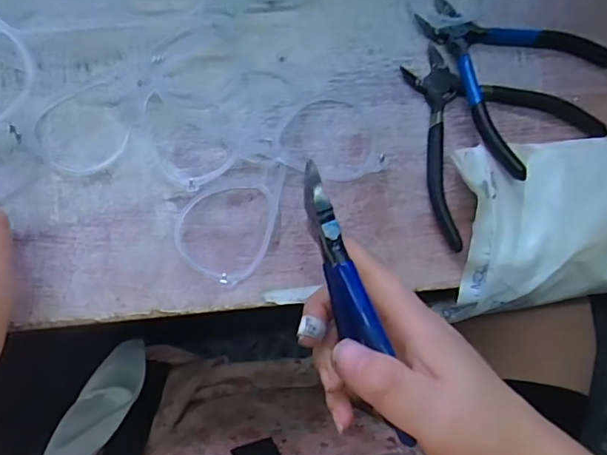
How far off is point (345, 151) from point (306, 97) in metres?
0.042

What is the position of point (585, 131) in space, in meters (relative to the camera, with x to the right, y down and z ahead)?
(0.177, -0.060, 0.324)

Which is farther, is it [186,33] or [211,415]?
[211,415]

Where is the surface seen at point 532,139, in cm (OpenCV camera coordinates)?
(14.5, -5.6, 32.7)

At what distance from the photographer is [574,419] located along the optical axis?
528mm

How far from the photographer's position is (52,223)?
29.3 centimetres

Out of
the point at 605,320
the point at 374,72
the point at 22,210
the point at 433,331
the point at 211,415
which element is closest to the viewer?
the point at 433,331

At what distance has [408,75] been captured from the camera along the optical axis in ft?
1.063

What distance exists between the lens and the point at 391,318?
0.736 feet

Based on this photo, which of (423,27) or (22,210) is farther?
(423,27)

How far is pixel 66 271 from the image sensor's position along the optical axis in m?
0.289

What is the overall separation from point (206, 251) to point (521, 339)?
0.426 metres

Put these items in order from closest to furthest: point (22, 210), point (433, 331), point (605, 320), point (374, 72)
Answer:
point (433, 331) < point (22, 210) < point (374, 72) < point (605, 320)

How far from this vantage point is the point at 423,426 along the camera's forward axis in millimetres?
201

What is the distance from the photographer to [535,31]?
13.02 inches

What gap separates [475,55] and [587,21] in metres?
0.081

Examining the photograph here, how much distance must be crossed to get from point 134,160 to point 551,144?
10.04 inches

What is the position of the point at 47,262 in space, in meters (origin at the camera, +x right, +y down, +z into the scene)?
(-0.145, 0.020, 0.289)

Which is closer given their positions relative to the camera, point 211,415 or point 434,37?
point 434,37

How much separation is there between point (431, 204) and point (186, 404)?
0.991 feet

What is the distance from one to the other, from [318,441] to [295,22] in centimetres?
30.5

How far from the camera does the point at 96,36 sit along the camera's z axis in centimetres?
31.2

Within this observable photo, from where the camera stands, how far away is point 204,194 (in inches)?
11.85
